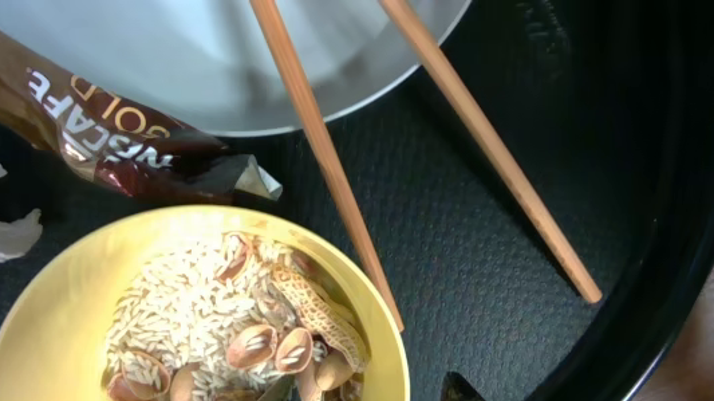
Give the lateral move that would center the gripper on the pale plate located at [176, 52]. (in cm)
7.2 centimetres left
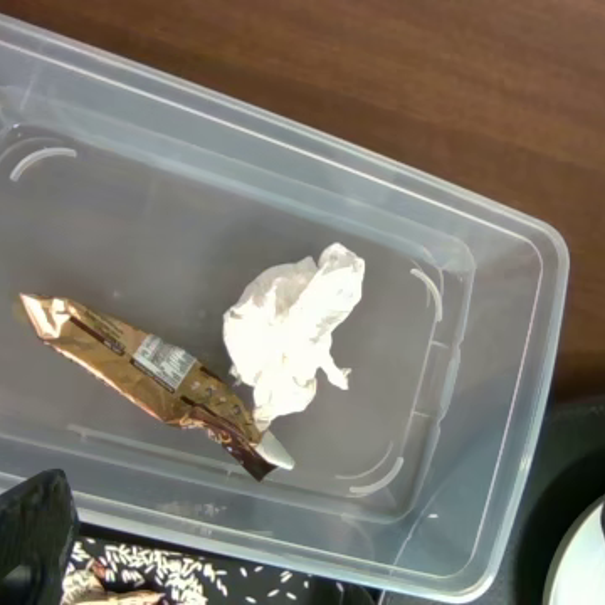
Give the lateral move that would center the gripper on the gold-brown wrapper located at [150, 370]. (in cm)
10.6 centimetres left
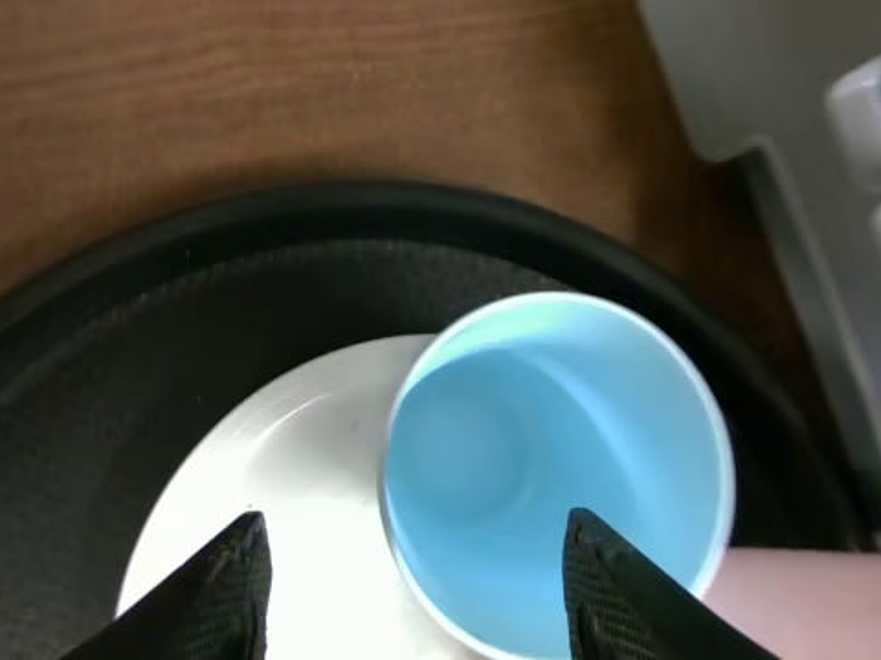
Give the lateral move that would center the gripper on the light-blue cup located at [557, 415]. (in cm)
4.5 centimetres right
